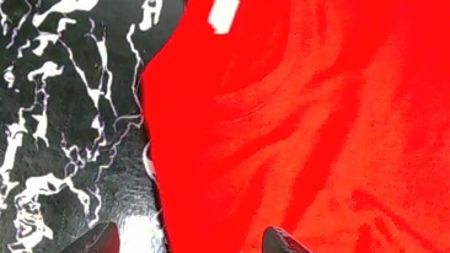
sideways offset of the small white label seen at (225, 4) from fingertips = Right 0.02 m
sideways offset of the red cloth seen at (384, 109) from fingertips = Right 0.16 m
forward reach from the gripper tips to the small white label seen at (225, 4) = 0.25 m
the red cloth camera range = 0.41 m
